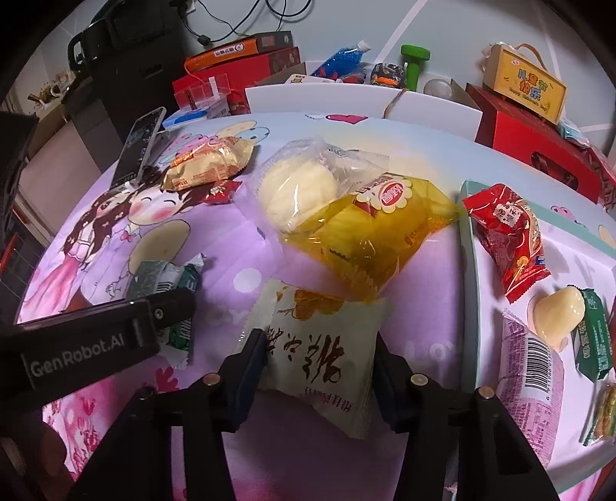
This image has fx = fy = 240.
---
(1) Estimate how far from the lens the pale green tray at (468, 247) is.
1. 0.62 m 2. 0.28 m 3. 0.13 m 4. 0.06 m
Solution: 3
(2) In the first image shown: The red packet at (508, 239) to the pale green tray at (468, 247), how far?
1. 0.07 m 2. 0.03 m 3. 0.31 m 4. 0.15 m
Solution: 2
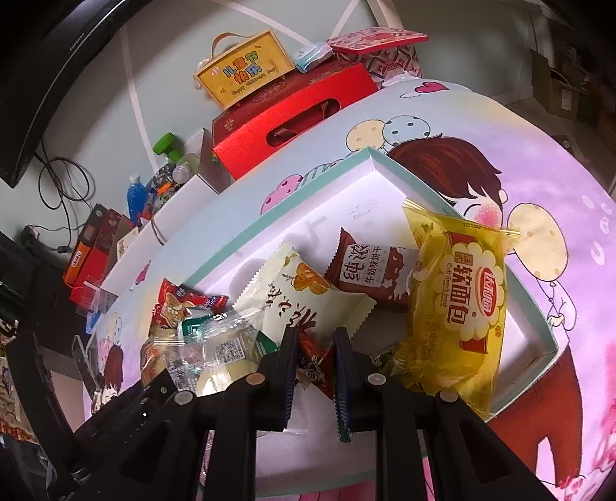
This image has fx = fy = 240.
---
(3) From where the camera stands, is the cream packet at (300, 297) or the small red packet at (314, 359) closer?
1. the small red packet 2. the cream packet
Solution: 1
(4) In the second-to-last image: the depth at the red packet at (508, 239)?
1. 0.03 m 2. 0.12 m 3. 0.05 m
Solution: 2
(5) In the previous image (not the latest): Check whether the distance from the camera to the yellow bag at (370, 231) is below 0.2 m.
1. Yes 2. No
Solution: 1
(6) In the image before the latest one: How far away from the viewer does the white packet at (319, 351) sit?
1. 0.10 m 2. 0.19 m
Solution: 1
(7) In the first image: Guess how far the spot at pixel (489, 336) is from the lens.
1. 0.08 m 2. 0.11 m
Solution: 2
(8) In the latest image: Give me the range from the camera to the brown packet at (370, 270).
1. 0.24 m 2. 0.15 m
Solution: 2
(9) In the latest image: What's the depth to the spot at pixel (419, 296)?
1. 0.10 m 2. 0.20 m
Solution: 1
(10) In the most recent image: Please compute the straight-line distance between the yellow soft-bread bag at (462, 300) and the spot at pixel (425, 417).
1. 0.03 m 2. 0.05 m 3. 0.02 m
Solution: 2
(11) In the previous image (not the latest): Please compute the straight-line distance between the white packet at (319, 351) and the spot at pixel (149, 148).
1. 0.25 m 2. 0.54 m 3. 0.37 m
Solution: 3
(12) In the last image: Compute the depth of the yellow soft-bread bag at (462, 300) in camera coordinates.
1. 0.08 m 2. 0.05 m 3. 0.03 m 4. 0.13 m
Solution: 1
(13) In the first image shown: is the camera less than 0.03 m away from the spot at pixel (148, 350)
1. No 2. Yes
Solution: 1
